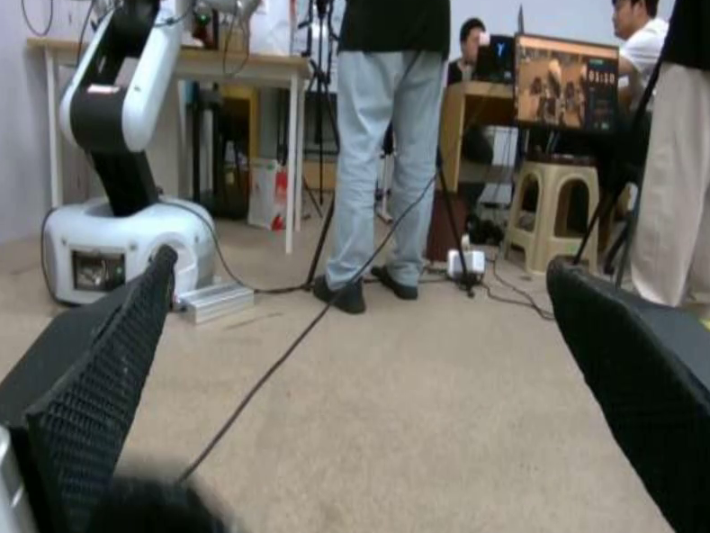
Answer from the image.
When the point at (294, 256) and the point at (129, 6) are compared by camera distance, the farther is the point at (294, 256).
The camera's distance to the point at (487, 4) is greater than its distance to the point at (421, 179) by 2.39 m.
The range from the camera to the point at (323, 189) is 3.53 m.
The z-distance from the camera to the point at (409, 476) is 0.78 m.
